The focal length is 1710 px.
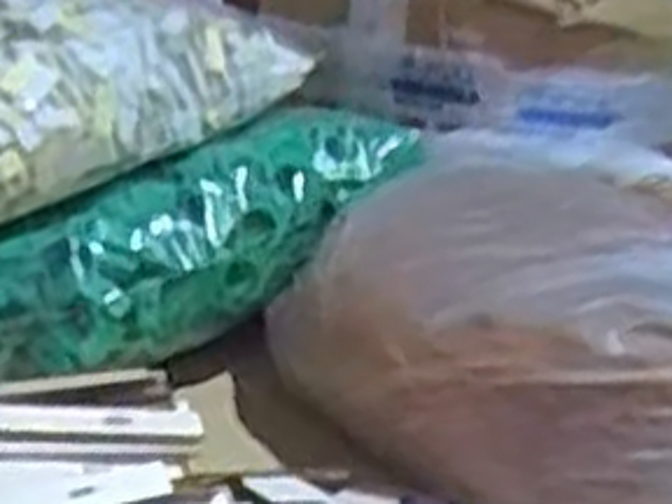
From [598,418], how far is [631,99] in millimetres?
334

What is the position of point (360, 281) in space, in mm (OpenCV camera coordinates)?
(11, 13, 776)

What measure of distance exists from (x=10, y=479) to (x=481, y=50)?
0.458 m

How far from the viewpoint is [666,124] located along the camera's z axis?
103.0cm

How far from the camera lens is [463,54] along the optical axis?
99.3cm

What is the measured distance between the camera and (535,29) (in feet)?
3.211

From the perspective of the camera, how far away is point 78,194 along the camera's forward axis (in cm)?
78.1

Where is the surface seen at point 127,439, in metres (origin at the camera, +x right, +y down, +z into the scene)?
(-0.080, 0.072, 0.653)

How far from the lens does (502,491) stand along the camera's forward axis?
719mm

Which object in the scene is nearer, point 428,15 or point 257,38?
point 257,38

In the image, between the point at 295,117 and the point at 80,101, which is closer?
the point at 80,101

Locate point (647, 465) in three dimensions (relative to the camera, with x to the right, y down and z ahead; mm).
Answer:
(128, 88, 710)

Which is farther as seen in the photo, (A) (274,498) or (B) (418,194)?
(B) (418,194)

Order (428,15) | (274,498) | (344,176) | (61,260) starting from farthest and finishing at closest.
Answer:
(428,15), (344,176), (61,260), (274,498)

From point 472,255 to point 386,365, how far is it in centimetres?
6.3

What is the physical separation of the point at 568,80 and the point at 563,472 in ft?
1.075

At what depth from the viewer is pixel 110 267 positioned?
2.559ft

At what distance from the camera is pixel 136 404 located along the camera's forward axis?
0.676m

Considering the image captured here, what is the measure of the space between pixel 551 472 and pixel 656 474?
0.140 feet

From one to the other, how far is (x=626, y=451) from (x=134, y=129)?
0.269m

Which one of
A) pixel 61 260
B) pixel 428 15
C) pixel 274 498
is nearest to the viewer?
pixel 274 498

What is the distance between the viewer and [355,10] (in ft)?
3.341

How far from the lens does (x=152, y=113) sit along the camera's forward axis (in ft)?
2.651
